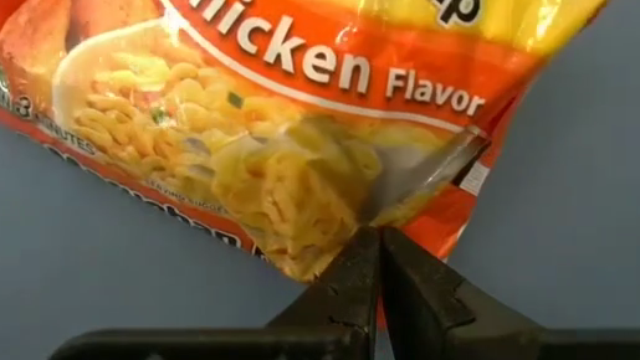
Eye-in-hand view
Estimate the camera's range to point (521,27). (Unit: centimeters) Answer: Roughly 8.4 cm from the viewpoint.
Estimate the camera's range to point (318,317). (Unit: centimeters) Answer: Roughly 6.1 cm from the viewpoint.
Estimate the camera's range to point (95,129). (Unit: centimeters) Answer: Roughly 9.4 cm from the viewpoint.
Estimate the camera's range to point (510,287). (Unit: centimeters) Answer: Roughly 11.8 cm from the viewpoint.
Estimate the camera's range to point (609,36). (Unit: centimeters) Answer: Roughly 12.9 cm from the viewpoint.
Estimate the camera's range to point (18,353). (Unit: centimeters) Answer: Roughly 11.1 cm from the viewpoint.
